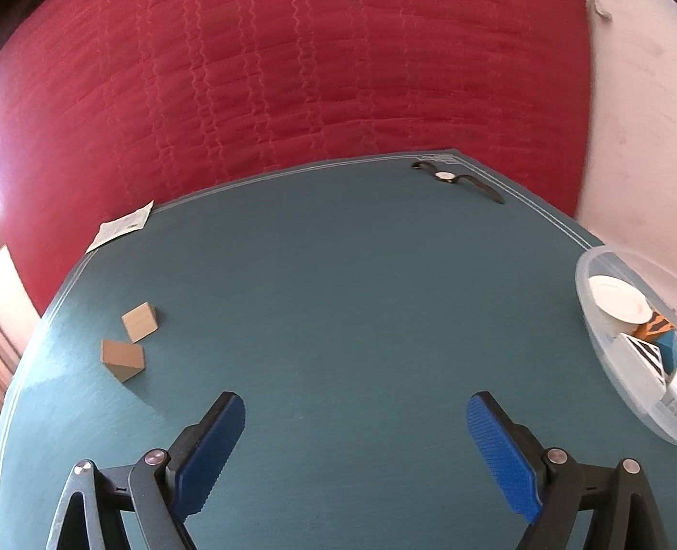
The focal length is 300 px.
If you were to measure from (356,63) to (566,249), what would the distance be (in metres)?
0.48

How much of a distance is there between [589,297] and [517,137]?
0.61 metres

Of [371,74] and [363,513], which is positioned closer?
[363,513]

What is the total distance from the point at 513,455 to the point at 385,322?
0.15m

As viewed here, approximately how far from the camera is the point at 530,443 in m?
0.06

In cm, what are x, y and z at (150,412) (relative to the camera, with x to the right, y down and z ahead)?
(-13.4, 9.1, 16.1)

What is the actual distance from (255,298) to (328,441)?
0.14m

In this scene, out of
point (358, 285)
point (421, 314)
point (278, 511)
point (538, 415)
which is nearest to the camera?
point (278, 511)

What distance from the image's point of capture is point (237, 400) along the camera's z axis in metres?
0.10

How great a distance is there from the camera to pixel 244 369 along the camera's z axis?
18.6 centimetres

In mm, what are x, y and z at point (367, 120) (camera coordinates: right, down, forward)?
(51, -309, 531)

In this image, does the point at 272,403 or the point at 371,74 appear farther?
the point at 371,74

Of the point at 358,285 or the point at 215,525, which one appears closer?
the point at 215,525

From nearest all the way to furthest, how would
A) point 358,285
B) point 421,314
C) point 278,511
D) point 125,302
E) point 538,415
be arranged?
point 278,511 → point 538,415 → point 421,314 → point 358,285 → point 125,302

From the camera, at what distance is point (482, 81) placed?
49.5 centimetres

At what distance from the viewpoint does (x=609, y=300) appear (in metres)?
0.16

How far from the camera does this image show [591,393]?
13.1 cm

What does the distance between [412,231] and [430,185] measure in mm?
149

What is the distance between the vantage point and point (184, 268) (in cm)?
30.4

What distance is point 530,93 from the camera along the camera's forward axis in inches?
19.99

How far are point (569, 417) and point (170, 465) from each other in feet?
0.66

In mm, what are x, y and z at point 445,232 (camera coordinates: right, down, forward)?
(112, -47, 300)

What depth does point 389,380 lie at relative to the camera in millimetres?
168
